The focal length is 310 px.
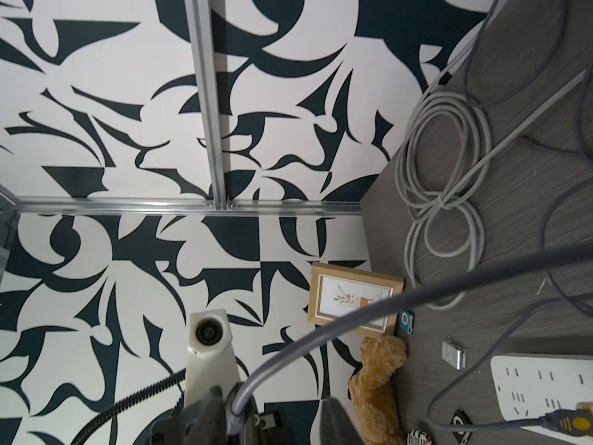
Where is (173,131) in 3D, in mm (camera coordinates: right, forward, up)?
(-248, 615, 170)

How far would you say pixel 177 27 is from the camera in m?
0.442

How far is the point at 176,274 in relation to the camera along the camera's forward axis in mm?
788

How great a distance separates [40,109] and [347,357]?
82.1cm

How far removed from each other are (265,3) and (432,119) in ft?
1.106

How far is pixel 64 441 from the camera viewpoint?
23.83 inches

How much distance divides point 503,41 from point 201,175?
24.01 inches

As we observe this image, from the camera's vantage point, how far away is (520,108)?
40.7 centimetres

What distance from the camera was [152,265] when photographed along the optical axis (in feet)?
2.576

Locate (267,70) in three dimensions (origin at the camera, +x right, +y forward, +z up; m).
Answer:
(-0.050, 0.523, 0.234)

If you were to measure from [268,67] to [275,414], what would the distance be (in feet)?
1.543

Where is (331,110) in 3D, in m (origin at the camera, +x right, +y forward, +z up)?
(0.065, 0.614, 0.201)

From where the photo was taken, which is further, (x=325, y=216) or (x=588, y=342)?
(x=325, y=216)

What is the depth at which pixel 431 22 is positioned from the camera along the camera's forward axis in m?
0.477

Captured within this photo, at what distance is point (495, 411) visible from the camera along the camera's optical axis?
17.05 inches

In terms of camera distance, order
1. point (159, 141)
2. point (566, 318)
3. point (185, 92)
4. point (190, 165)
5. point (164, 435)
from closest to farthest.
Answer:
point (164, 435), point (566, 318), point (185, 92), point (159, 141), point (190, 165)

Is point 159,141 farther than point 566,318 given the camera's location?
Yes

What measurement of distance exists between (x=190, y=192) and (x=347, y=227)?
1.507ft

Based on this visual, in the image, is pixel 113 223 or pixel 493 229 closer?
pixel 493 229

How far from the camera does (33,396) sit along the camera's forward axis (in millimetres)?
626

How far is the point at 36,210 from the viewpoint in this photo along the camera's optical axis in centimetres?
77.8

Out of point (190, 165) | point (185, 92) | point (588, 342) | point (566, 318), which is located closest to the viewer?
point (588, 342)

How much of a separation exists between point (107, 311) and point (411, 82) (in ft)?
2.640
